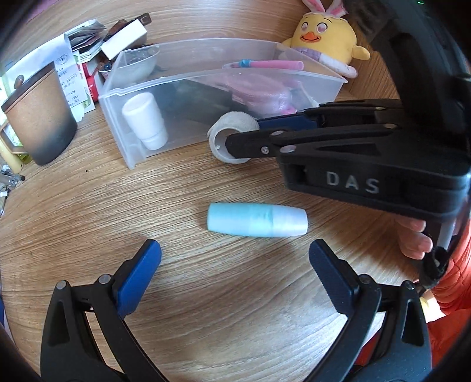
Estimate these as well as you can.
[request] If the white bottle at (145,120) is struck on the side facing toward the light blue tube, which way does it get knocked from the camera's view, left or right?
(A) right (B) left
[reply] B
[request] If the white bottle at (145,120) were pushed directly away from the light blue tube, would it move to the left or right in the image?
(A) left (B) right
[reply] A
